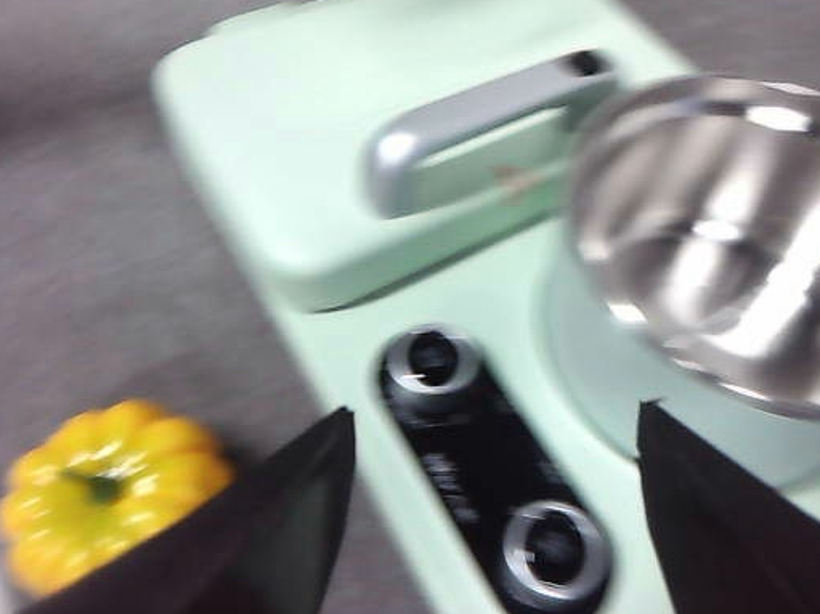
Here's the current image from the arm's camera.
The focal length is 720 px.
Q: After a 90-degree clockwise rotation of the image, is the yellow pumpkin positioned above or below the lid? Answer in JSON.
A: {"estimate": "above"}
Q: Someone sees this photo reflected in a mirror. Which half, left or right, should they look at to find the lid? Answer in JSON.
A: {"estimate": "right"}
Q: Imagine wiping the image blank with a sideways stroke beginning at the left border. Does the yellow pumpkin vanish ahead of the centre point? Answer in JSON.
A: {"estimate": "yes"}
